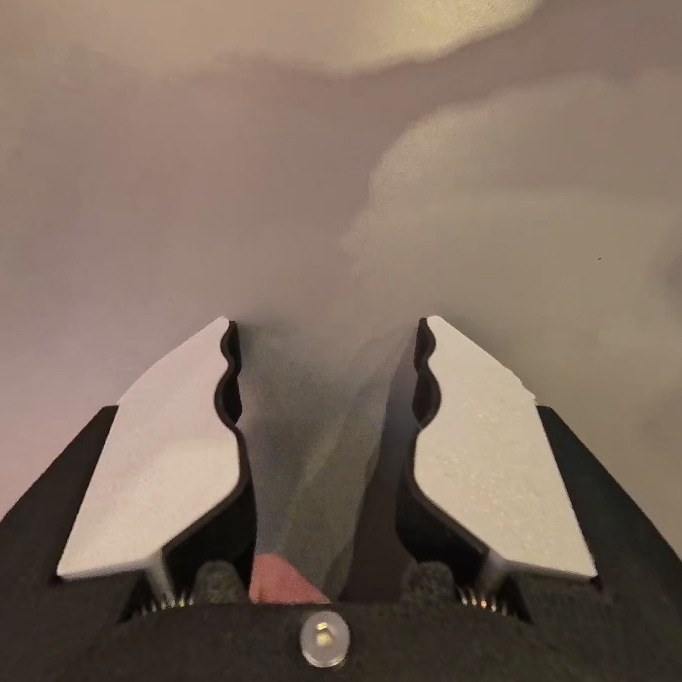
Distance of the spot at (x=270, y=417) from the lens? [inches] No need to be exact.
6 in
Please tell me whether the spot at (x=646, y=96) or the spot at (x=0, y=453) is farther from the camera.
the spot at (x=646, y=96)
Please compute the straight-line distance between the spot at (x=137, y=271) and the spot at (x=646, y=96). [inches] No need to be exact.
8 in
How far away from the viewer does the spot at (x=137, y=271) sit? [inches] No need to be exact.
6 in
